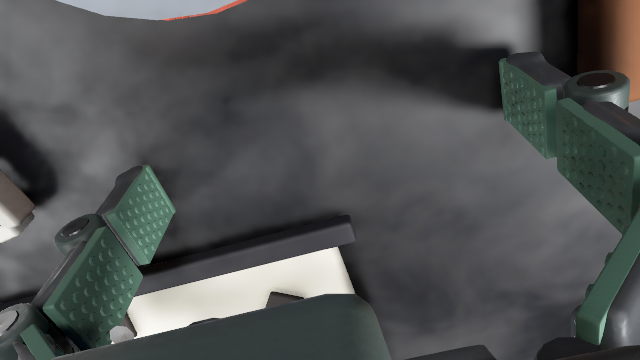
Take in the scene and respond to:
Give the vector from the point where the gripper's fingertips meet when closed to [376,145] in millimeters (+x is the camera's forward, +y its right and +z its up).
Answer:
(7, 22, -1)

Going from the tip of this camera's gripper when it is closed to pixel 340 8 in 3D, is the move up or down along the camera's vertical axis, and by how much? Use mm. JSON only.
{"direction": "up", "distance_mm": 44}

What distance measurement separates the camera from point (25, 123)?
17.0cm

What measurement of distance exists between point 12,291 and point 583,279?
0.942 feet

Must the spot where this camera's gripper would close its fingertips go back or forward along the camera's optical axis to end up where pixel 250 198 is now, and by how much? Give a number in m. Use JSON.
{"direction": "forward", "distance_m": 0.019}

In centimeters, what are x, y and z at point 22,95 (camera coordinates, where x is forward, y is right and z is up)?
(16.4, -11.2, 3.2)

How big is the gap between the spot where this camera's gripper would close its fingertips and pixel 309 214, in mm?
40

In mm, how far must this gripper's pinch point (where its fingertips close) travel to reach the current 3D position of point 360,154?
19

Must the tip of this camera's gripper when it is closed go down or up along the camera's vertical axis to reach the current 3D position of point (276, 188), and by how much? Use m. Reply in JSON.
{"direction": "down", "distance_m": 0.019}

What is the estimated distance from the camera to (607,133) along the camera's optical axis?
0.103 metres

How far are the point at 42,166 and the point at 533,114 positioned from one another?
187 millimetres

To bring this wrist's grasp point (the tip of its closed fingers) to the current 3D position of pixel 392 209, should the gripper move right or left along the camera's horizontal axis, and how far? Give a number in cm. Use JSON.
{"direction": "right", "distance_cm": 3.1}

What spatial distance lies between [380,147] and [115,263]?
0.349ft

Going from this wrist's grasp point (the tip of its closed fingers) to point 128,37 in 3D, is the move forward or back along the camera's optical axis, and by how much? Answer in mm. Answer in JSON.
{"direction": "back", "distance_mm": 18}

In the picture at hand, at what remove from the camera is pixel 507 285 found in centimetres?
22.3

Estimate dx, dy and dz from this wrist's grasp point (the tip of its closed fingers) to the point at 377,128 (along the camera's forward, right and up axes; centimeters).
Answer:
(0.2, 2.2, 0.5)

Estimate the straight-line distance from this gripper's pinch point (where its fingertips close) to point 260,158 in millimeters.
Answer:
28

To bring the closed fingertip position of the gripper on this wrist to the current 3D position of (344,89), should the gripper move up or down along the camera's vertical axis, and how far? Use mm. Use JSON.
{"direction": "up", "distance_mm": 19}

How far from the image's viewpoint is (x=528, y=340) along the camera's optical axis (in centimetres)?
24.6

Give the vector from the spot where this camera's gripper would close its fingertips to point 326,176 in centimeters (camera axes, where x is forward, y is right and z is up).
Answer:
(1.4, 0.2, -1.4)
